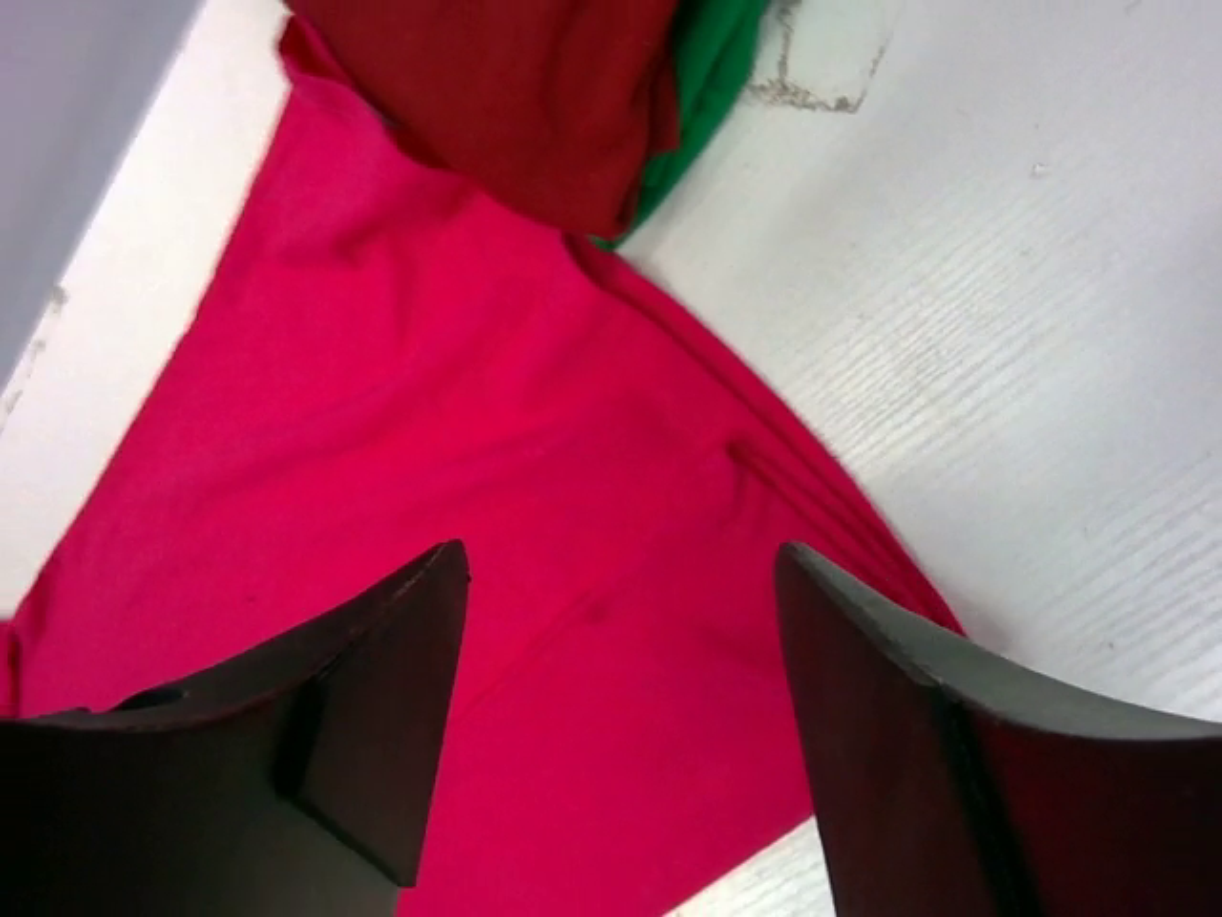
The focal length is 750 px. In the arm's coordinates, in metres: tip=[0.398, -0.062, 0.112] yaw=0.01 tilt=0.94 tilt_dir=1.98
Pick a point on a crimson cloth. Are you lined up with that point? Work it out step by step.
Crimson cloth: pixel (409, 367)
Spot straight below the gripper: (778, 513)
Gap right in the image ≈ -0.154 m
Gap up in the image ≈ 0.054 m
Image right, in the arm's axes = (cos(yaw), sin(yaw)) = (cos(0.01), sin(0.01)) = (1.000, 0.010)
Image up, in the arm's axes = (-sin(yaw), cos(yaw)) = (-0.010, 1.000)
Move = gap right × image right + gap up × image up = -0.154 × (1.000, 0.010) + 0.054 × (-0.010, 1.000) = (-0.155, 0.052) m
New position = tip + move = (0.398, -0.062) + (-0.155, 0.052) = (0.243, -0.010) m
Distance to move = √((-0.155)² + 0.052²) = 0.163 m
Lined up (within 0.02 m)? 0.163 ≥ 0.02, so no
